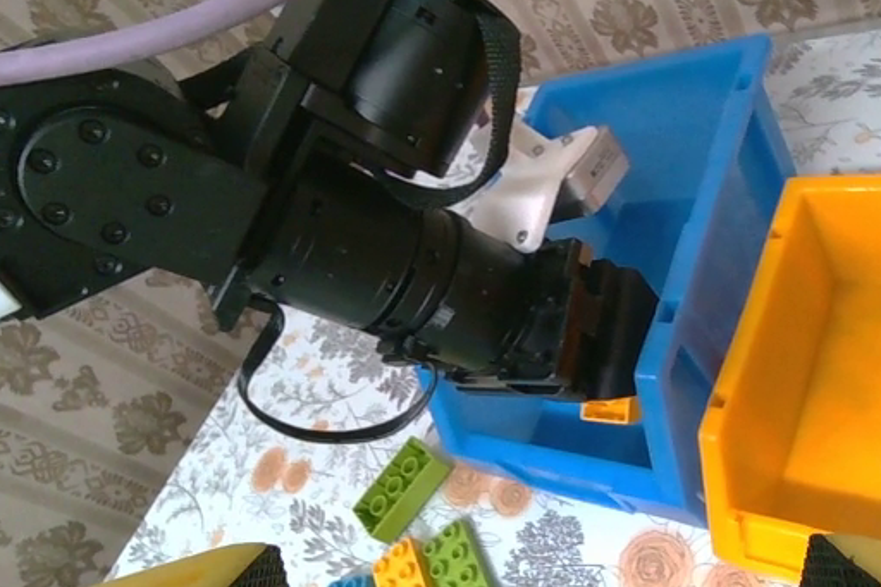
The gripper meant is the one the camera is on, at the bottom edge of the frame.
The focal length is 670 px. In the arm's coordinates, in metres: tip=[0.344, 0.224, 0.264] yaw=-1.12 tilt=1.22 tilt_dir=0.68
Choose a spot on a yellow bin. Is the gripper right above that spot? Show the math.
Yellow bin: at (878, 333)
Going straight down, the gripper lands: below the picture
Gap right in the picture ≈ 0.060 m
Gap up in the picture ≈ 0.182 m
Picture right, in the arm's axes = (cos(yaw), sin(yaw)) = (cos(-1.12), sin(-1.12)) = (0.436, -0.900)
Picture up, in the arm's axes = (-sin(yaw), cos(yaw)) = (0.900, 0.436)
Move = gap right × picture right + gap up × picture up = 0.060 × (0.436, -0.900) + 0.182 × (0.900, 0.436) = (0.190, 0.025) m
New position = tip + move = (0.344, 0.224) + (0.190, 0.025) = (0.534, 0.249) m
Distance to move = √(0.190² + 0.025²) = 0.192 m
Lined up (within 0.02 m)? 0.192 ≥ 0.02, so no
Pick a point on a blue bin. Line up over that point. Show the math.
Blue bin: at (704, 247)
Going straight down, the gripper lands: below the picture
Gap right in the picture ≈ 0.006 m
Gap up in the picture ≈ 0.183 m
Picture right, in the arm's axes = (cos(yaw), sin(yaw)) = (cos(-1.12), sin(-1.12)) = (0.436, -0.900)
Picture up, in the arm's axes = (-sin(yaw), cos(yaw)) = (0.900, 0.436)
Move = gap right × picture right + gap up × picture up = 0.006 × (0.436, -0.900) + 0.183 × (0.900, 0.436) = (0.167, 0.074) m
New position = tip + move = (0.344, 0.224) + (0.167, 0.074) = (0.511, 0.298) m
Distance to move = √(0.167² + 0.074²) = 0.183 m
Lined up before moving (within 0.02 m)? 0.183 ≥ 0.02, so no
